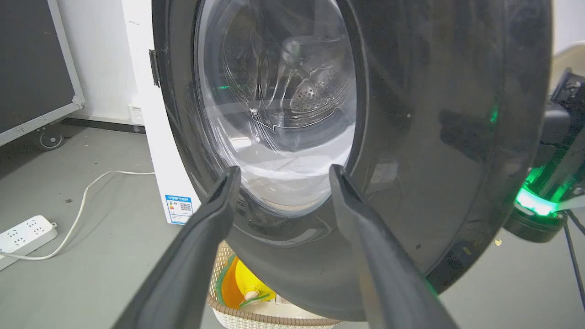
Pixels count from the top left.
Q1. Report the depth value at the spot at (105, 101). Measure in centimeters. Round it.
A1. approx. 102 centimeters

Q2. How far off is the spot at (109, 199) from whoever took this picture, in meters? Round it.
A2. approx. 0.74 meters

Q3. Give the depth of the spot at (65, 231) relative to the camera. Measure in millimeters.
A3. approx. 615 millimeters

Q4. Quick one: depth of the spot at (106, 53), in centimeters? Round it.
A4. approx. 90 centimeters

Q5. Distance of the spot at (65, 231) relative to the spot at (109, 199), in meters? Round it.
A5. approx. 0.15 meters

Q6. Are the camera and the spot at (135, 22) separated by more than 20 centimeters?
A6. yes

